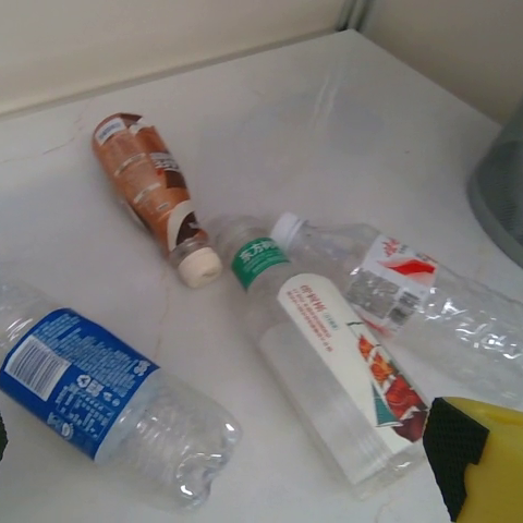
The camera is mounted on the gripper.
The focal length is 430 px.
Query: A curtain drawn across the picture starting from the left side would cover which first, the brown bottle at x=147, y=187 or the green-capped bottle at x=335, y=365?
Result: the brown bottle
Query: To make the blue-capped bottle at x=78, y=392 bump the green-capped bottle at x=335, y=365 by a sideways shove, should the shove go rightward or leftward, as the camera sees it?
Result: rightward
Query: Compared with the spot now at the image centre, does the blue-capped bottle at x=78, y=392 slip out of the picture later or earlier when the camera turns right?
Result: earlier
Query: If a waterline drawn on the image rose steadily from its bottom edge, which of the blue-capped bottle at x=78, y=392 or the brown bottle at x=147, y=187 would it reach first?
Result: the blue-capped bottle
